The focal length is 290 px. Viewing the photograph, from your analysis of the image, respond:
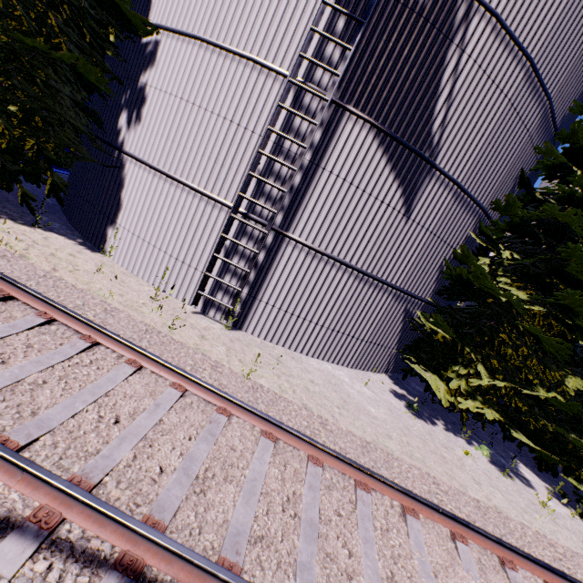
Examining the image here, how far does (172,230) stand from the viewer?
7441 mm

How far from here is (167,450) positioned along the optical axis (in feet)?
11.2

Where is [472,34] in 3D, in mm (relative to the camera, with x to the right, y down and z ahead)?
(3964, -5642, 6391)

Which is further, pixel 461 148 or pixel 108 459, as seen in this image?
pixel 461 148

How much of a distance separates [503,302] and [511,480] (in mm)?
4315

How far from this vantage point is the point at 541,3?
6.55m

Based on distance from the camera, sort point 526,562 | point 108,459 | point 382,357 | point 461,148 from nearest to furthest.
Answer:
point 108,459 < point 526,562 < point 461,148 < point 382,357

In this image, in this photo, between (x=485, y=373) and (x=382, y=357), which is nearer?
(x=485, y=373)

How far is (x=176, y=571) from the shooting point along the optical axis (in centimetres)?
237

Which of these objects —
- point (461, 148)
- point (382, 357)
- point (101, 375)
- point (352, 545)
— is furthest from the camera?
point (382, 357)

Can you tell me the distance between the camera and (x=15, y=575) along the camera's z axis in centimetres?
204

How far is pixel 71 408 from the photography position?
10.9 feet

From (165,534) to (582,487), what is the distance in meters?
9.82

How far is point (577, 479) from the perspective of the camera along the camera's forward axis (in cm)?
799

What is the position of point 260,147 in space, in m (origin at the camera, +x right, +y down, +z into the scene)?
(-0.68, -3.21, 6.48)

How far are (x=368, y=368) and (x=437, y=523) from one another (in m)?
5.06

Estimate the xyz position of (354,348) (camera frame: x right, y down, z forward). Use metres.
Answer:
(1.88, 1.69, 8.65)

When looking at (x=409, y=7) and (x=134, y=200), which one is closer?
(x=409, y=7)

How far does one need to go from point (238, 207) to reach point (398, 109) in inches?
168

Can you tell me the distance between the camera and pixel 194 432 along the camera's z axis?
3.84 m

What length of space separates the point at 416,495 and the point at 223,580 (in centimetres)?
322

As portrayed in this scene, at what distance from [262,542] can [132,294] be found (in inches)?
225

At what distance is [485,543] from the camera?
429cm
